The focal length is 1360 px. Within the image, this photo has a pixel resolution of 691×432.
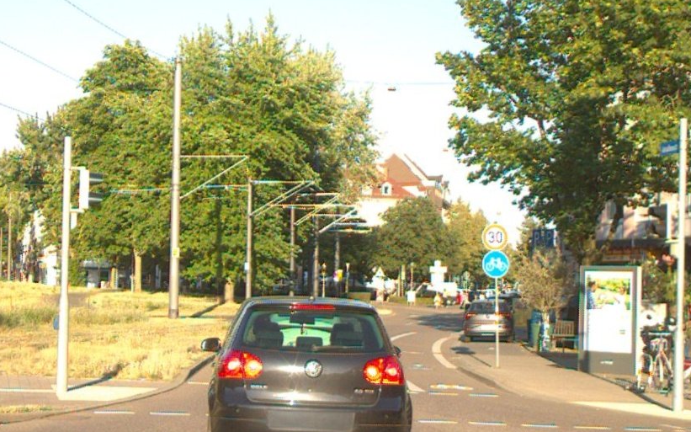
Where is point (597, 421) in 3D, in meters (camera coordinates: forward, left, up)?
(18.82, -3.39, -2.65)

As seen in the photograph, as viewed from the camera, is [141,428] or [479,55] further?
[479,55]

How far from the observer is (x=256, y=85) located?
7773cm

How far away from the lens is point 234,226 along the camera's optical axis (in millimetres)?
79422

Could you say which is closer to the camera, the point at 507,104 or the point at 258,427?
the point at 258,427

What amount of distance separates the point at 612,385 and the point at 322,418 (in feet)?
53.8

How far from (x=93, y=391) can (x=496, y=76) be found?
80.8 feet

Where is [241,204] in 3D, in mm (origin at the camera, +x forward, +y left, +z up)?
(77970, 5927, 658)

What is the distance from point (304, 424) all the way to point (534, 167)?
30.2 m

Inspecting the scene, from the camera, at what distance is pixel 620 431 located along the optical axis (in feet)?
56.6

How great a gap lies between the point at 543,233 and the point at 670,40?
58.6ft

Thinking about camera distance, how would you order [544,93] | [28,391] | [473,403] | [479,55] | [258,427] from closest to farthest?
[258,427] → [28,391] → [473,403] → [544,93] → [479,55]

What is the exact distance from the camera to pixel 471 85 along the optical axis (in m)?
41.2

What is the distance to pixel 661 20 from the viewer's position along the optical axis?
97.3 ft

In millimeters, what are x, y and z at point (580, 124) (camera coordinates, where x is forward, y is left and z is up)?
(38940, -6468, 2412)

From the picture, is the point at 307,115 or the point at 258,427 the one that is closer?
the point at 258,427

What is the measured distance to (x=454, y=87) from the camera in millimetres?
44619

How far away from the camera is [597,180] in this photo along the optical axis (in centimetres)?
4146

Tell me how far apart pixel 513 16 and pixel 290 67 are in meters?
37.4

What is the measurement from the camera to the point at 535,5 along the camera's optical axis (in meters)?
38.5

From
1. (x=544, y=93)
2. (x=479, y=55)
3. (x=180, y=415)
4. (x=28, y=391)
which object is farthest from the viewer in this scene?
(x=479, y=55)

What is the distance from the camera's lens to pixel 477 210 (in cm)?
3228

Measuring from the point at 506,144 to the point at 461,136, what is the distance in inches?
175
